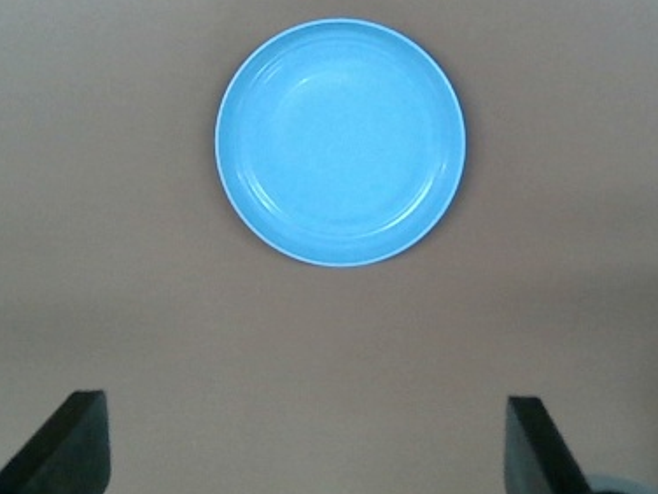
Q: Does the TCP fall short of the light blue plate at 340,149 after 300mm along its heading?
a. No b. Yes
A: b.
